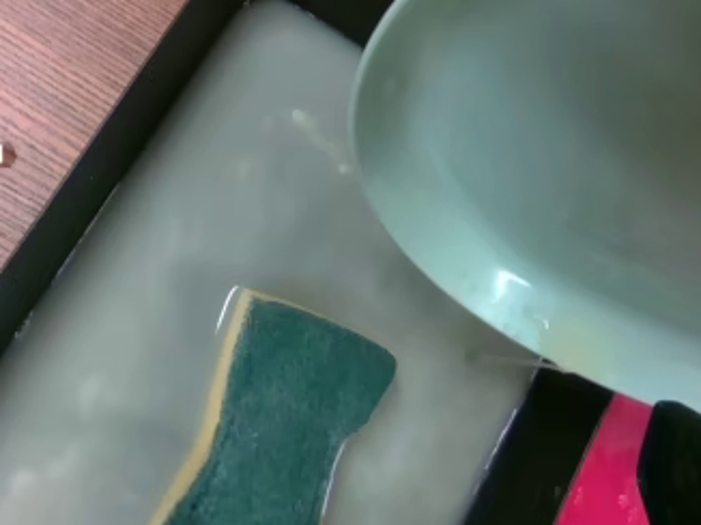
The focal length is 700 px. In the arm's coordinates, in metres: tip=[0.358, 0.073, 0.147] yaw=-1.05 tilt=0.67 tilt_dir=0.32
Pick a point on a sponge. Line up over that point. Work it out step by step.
Sponge: at (304, 375)
Spot straight below the gripper: (227, 381)
Gap right in the image ≈ 0.025 m
Gap up in the image ≈ 0.002 m
Image right, in the arm's axes = (cos(yaw), sin(yaw)) = (cos(-1.05), sin(-1.05)) = (0.498, -0.867)
Image up, in the arm's axes = (-sin(yaw), cos(yaw)) = (0.867, 0.498)
Move = gap right × image right + gap up × image up = 0.025 × (0.498, -0.867) + 0.002 × (0.867, 0.498) = (0.014, -0.021) m
Goal = tip + move = (0.358, 0.073) + (0.014, -0.021) = (0.372, 0.052) m
Distance to move = √(0.014² + (-0.021)²) = 0.025 m
Already lined up (within 0.02 m)? 0.025 ≥ 0.02, so no
